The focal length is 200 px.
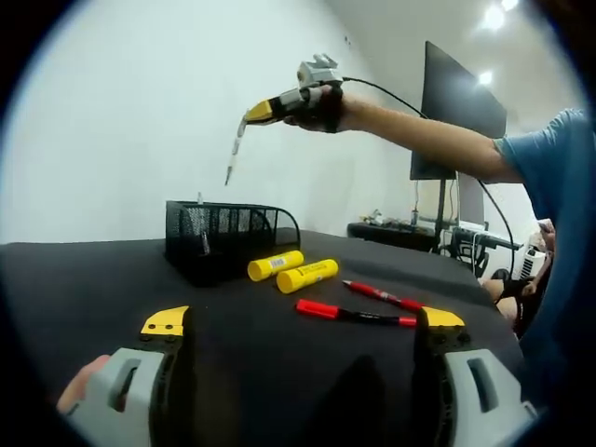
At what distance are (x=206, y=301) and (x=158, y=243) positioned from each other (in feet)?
0.901

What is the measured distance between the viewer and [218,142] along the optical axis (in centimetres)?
50.6

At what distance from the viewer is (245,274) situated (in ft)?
0.934

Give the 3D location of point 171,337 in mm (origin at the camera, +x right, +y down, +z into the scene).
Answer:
(-60, 52, 64)

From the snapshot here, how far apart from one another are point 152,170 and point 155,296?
351mm

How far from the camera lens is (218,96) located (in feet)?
1.504

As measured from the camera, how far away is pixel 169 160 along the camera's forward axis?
396 mm

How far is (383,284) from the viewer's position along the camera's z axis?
300 mm

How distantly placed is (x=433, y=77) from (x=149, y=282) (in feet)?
2.938

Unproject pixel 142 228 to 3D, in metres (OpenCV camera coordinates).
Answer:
(-0.392, 0.014, 0.366)

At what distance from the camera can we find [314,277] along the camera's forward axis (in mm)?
270

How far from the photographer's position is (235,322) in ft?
0.523

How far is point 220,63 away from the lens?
0.418 metres

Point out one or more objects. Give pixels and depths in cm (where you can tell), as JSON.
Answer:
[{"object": "black table", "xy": [93, 279]}, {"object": "white wall", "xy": [140, 112]}, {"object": "black mesh holder", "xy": [228, 240]}, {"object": "silver pen", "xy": [233, 154]}, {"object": "cluttered desk", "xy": [410, 233], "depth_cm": 119.1}, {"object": "dark monitor", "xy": [461, 112]}]

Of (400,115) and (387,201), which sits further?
(387,201)

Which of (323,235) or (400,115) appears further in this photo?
(323,235)

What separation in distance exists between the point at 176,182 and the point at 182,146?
3.74 inches

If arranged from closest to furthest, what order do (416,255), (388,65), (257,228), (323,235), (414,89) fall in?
(257,228), (416,255), (323,235), (388,65), (414,89)
